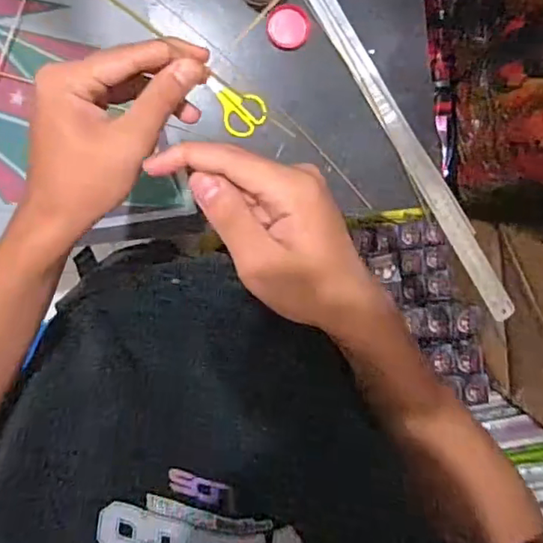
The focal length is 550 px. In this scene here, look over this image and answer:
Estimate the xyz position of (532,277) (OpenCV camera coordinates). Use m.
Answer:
(0.467, -0.006, 1.014)

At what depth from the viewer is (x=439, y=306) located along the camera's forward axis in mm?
1226

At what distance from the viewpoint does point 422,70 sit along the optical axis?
25.63 inches

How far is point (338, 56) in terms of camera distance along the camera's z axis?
630mm

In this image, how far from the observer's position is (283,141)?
2.129 ft

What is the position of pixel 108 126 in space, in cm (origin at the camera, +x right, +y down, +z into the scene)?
(-9.2, -8.4, 29.6)

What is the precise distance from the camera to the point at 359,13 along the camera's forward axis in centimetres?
63.3

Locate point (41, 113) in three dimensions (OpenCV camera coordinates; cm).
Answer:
(-12.8, -9.0, 28.8)

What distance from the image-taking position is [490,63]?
798mm

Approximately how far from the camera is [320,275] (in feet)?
1.038

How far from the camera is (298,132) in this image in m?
0.651

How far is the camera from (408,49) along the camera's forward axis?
0.642m

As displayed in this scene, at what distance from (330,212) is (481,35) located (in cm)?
67.1
